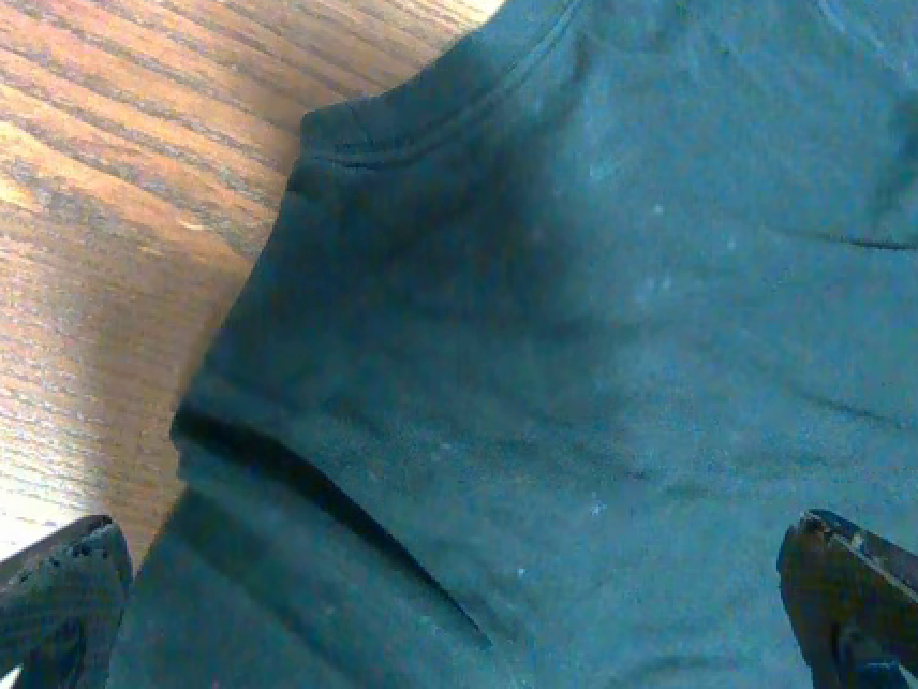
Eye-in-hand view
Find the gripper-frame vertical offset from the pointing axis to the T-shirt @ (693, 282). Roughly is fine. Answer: down by 3 cm
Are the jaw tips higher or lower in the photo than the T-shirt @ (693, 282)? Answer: lower
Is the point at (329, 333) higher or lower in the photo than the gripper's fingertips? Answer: higher
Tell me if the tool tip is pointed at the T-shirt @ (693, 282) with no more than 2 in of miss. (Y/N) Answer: N
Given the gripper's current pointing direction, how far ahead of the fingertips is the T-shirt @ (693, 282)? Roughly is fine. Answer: 16 cm
